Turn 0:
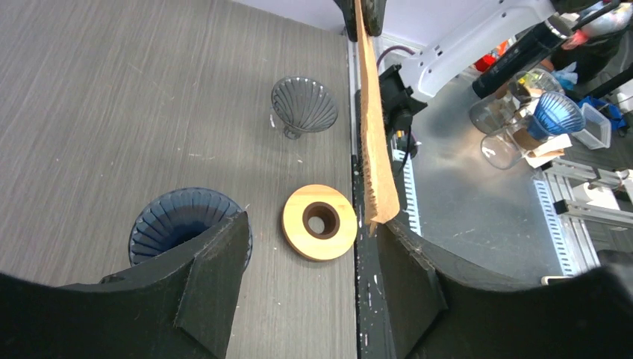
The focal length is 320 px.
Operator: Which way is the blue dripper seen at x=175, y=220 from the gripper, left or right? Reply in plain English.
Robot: Left.
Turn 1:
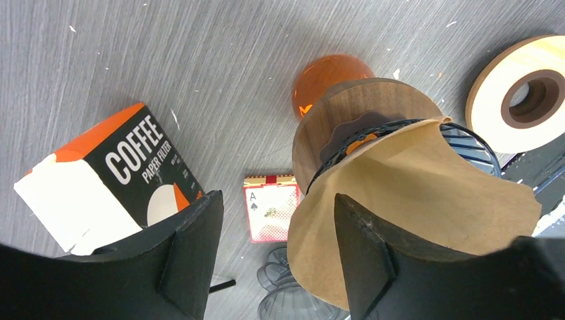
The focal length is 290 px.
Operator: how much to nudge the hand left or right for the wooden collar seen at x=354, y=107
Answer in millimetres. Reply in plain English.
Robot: Probably 46 mm to the right.
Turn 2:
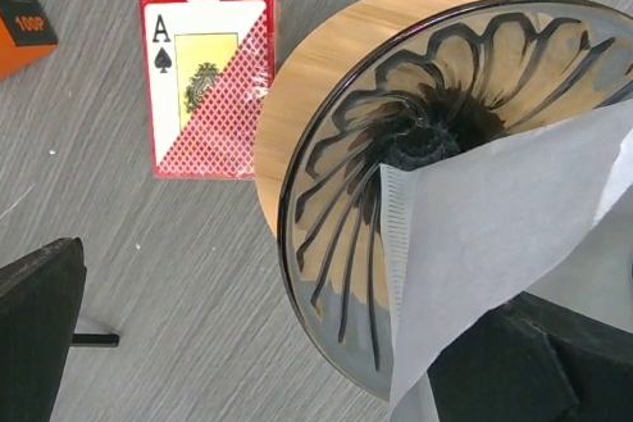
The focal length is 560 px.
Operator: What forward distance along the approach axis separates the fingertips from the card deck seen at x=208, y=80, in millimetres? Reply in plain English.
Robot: Around 132 mm to go.
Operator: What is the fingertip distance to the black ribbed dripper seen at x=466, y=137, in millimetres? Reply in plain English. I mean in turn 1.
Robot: Around 93 mm to the black ribbed dripper seen at x=466, y=137.
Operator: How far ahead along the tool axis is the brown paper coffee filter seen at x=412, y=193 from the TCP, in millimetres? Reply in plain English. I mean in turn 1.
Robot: Something like 6 mm.
